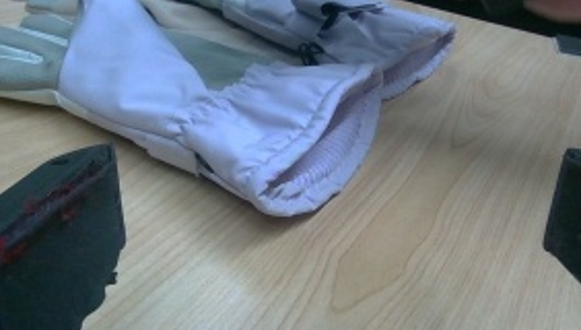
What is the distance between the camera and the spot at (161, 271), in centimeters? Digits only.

16.3

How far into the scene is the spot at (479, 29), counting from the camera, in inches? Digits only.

15.9

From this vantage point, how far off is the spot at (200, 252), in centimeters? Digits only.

17.1

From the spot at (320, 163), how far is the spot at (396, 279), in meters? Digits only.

0.057

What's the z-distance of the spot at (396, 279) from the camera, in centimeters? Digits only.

16.7

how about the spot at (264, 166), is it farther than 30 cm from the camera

no

